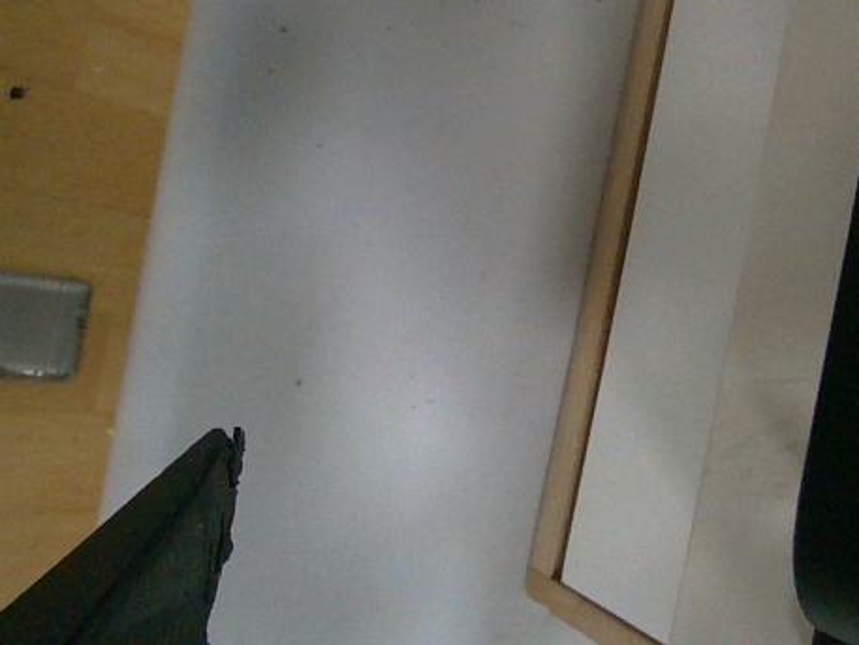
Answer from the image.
1. right shift needed to reach the light wood strip at (x=611, y=275)?
Yes.
2. how far forward must the claw go to be level with the light wood strip at (x=611, y=275)
188 millimetres.
